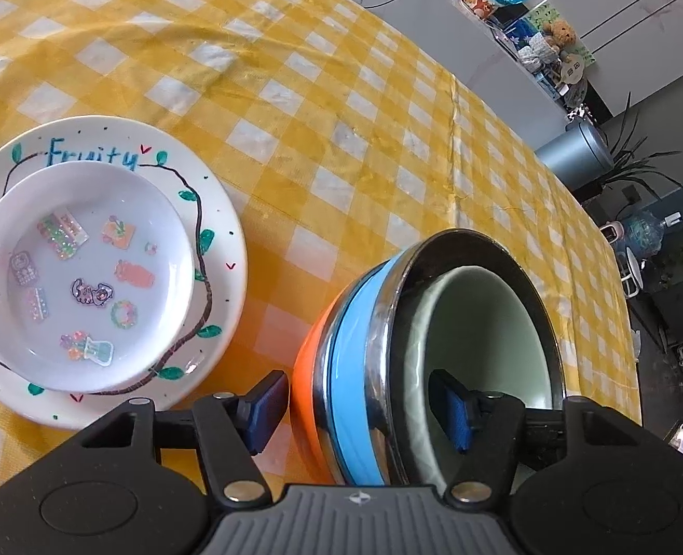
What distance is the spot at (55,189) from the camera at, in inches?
Maybe 4.9 inches.
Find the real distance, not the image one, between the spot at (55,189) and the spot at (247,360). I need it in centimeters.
roughly 11.7 centimeters
